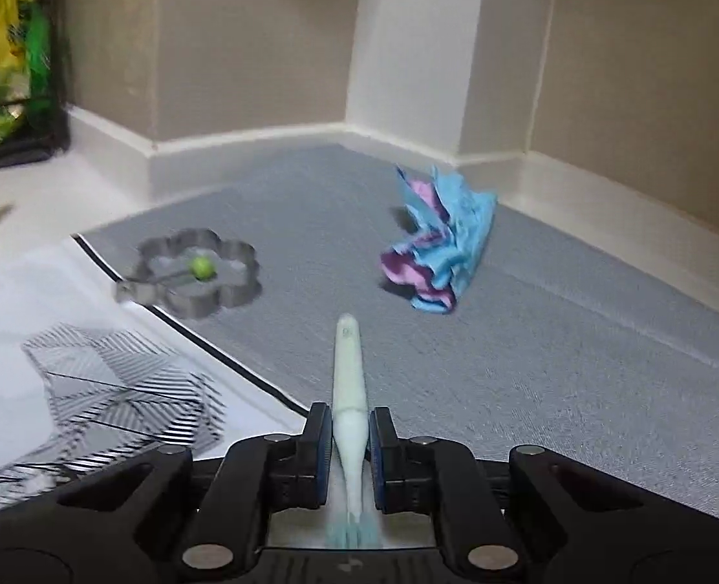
In camera coordinates, the point at column 673, row 222 has a depth of 16.6 inches.
The estimated depth of the point at column 404, row 316 from the camera is 11.2 inches.
The distance from the camera to the point at column 535, row 251 is 14.3 inches.
The camera is separated from the point at column 401, row 283 by 11.6 inches.
